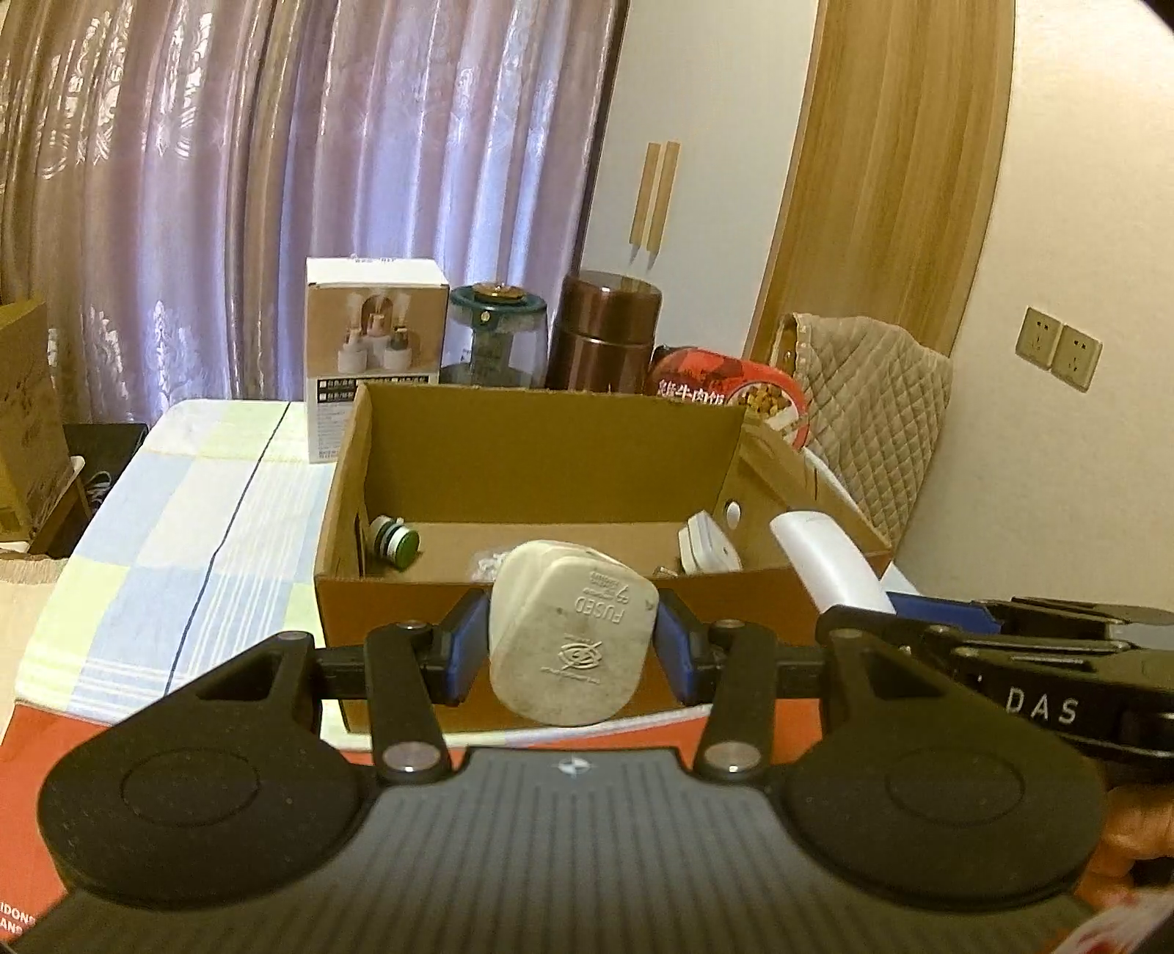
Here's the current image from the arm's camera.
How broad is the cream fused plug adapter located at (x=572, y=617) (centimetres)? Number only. 4.2
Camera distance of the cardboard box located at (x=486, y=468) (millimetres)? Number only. 441
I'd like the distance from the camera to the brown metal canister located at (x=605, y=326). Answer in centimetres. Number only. 54.8
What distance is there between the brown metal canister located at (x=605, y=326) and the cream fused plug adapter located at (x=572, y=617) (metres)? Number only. 0.453
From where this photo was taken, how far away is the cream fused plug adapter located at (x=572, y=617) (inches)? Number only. 5.3
